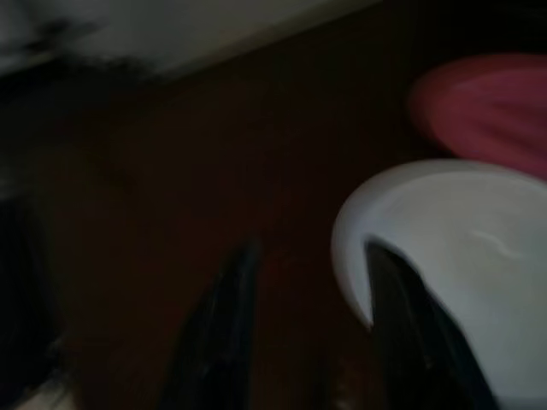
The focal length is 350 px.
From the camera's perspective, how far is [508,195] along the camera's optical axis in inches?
10.66

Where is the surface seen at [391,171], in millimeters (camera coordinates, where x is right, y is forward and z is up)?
(103, 315, 29)

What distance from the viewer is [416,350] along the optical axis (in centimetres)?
6.8

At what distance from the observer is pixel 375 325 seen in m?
0.091

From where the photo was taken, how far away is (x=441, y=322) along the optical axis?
0.072 m

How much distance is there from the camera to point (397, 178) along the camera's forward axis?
12.02 inches

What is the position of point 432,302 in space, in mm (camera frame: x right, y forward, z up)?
(34, 77, -22)

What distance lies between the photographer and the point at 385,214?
0.291 metres

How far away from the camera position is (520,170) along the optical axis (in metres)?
0.297

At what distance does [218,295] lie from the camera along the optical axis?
0.251 ft

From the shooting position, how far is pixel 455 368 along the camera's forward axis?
6.4 centimetres

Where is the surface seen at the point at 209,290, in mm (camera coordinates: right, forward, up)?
(-16, 79, -20)
